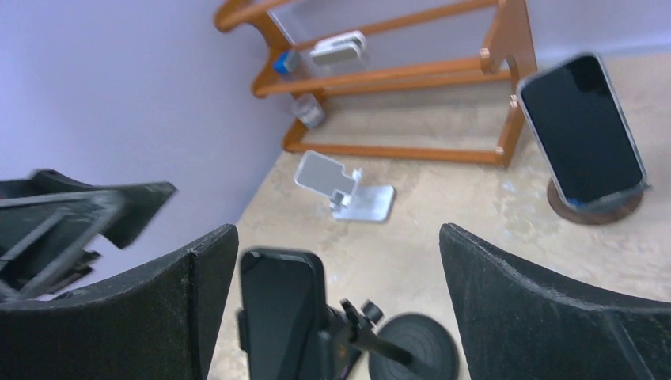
Question: Which half of the photo could you skip when looking for the part of the phone stand @ (613, 214), left or right?
A. right
B. left
Answer: B.

Question: To move the phone stand @ (613, 214) farther from the frame's centre, would a left or right pan of the camera help?
A. left
B. right
Answer: A.

